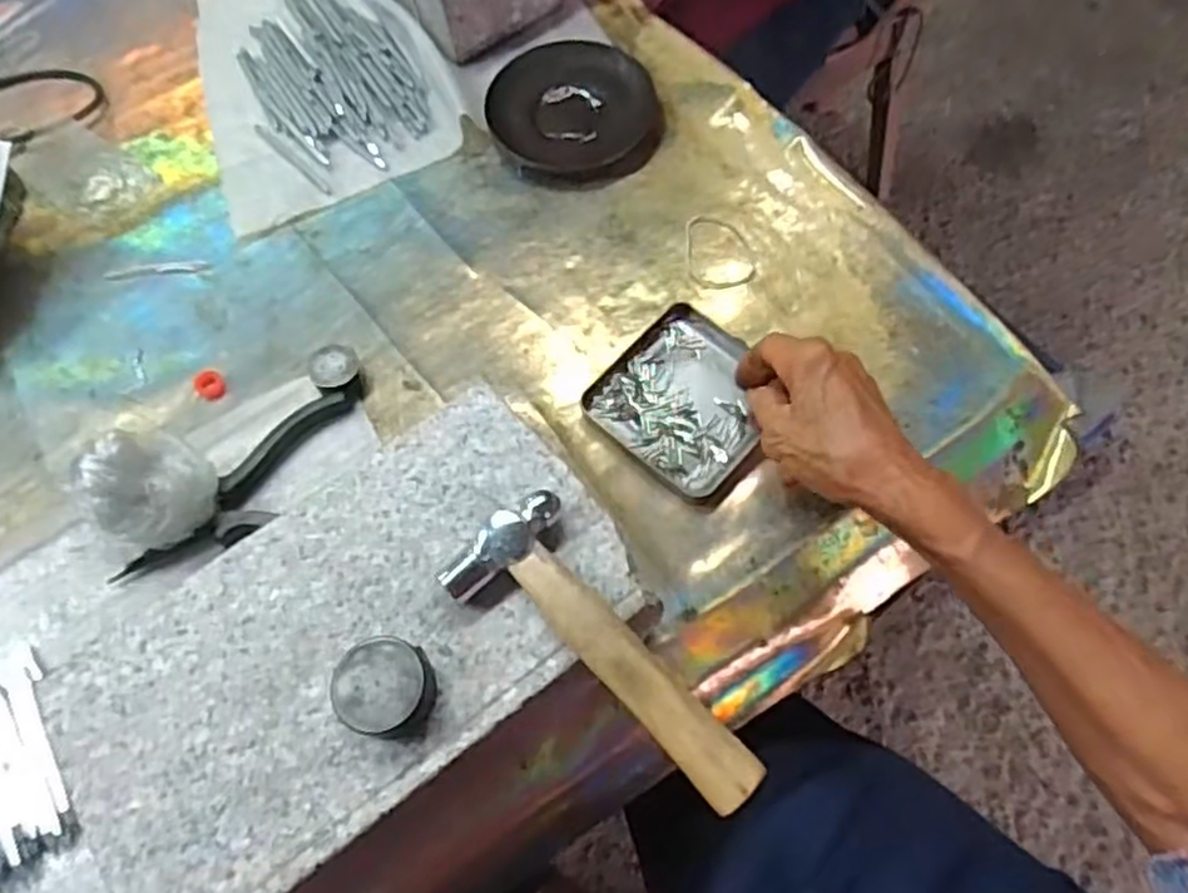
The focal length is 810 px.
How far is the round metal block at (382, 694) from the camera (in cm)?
33.0
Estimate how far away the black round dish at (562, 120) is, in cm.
57.7
